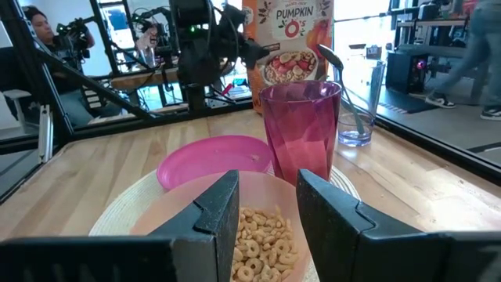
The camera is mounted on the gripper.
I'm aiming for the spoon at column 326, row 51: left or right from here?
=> right
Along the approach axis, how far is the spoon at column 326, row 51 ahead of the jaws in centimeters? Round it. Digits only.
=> 35
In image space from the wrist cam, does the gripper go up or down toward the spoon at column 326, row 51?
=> up
